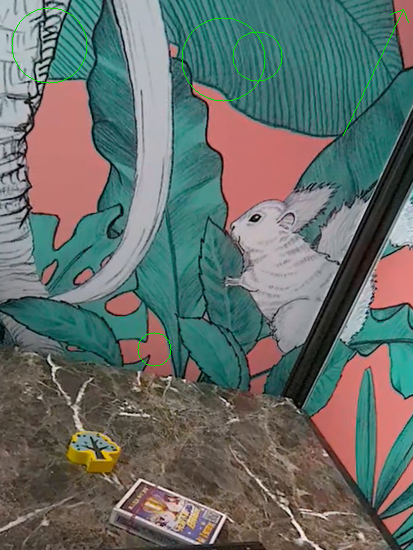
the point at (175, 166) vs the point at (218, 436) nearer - the point at (218, 436)
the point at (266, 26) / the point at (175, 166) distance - 17 cm
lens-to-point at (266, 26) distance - 75 cm
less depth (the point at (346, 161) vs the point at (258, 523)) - the point at (258, 523)
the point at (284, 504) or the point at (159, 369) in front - the point at (284, 504)
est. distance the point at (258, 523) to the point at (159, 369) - 37 cm
